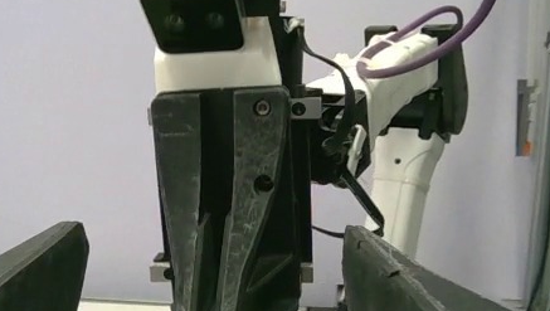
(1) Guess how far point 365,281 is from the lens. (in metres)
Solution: Approximately 0.126 metres.
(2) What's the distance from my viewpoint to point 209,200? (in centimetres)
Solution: Roughly 22.9 centimetres from the viewpoint.
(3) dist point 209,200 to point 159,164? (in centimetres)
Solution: Somewhere around 2.6 centimetres.
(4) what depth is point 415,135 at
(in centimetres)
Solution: 57.8 centimetres from the camera.
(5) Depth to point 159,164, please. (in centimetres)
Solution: It's 22.8 centimetres away.
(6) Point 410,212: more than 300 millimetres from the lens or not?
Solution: yes
